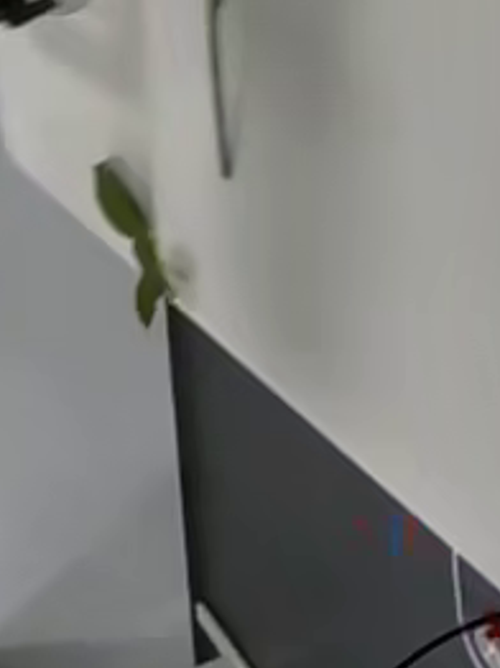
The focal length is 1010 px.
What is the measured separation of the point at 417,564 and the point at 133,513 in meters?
1.330

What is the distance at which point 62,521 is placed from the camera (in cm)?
303.9

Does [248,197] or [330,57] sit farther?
[248,197]

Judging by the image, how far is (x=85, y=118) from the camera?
0.808 metres

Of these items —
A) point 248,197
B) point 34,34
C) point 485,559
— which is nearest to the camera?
point 485,559

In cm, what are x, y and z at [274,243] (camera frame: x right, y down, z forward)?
(1.4, -5.0, 55.6)

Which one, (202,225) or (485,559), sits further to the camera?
(202,225)

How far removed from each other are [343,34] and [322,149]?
61mm

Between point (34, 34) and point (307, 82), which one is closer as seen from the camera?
point (307, 82)

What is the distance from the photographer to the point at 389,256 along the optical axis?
0.450m

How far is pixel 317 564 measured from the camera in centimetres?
246.7

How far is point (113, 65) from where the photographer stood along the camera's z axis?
2.374 ft

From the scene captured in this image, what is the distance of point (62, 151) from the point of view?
35.04 inches

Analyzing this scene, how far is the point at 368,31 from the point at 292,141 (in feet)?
0.315

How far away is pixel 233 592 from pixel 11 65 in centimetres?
233.6

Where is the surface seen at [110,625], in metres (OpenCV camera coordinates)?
(-0.432, 0.923, 3.252)

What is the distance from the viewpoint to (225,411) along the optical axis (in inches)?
108.44

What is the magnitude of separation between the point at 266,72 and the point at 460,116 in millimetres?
164

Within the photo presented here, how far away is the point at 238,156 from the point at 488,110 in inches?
8.95

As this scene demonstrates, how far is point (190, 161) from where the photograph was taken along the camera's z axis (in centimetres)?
63.9

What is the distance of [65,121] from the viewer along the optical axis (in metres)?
0.861

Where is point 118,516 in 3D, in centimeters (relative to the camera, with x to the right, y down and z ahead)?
(-39.3, 55.4, 313.0)

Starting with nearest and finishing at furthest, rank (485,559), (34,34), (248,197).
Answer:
(485,559) → (248,197) → (34,34)
